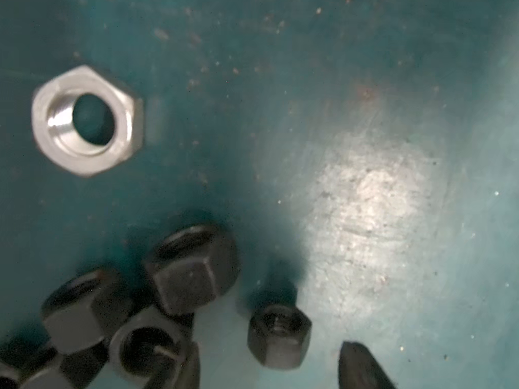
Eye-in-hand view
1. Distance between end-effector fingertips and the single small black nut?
Around 0.7cm.
